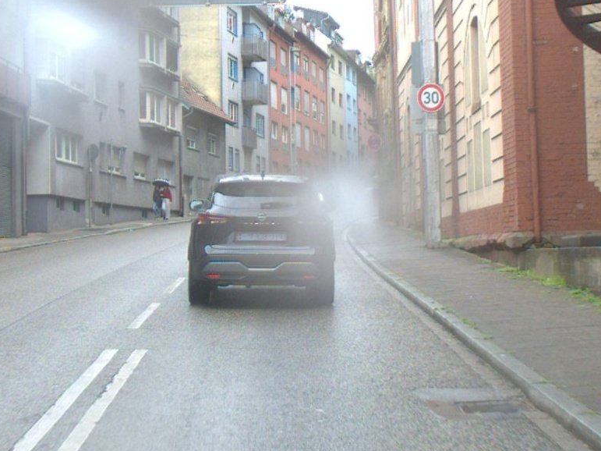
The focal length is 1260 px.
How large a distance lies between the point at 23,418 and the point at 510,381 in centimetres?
387

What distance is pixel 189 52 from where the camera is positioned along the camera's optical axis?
75574mm

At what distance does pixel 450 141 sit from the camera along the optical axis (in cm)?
2823

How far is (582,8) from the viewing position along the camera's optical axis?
17769mm

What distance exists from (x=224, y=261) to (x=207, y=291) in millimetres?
388

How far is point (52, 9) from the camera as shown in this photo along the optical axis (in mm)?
44498

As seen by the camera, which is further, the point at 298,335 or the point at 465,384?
the point at 298,335

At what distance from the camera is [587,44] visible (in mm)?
18526

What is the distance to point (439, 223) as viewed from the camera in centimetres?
3073

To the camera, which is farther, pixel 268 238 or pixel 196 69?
pixel 196 69

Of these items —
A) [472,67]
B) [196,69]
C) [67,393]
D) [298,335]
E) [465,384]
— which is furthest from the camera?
[196,69]

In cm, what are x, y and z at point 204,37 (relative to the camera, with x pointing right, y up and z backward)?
(-578, 1084, -7545)

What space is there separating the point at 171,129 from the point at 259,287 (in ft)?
161

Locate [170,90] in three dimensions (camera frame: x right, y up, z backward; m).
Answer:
(-6.64, 6.54, -64.08)

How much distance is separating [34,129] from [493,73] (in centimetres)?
2602

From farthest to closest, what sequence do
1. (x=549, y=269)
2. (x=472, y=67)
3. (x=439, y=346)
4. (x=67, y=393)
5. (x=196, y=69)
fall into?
(x=196, y=69) → (x=472, y=67) → (x=549, y=269) → (x=439, y=346) → (x=67, y=393)

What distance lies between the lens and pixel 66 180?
4757cm

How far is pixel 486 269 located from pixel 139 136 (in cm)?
3878

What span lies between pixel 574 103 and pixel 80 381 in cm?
1170

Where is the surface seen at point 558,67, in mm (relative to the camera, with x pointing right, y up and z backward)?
(4056, 2360, -19720)

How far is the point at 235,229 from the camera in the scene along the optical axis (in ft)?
48.4

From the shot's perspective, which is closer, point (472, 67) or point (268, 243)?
point (268, 243)

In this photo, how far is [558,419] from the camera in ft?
27.7
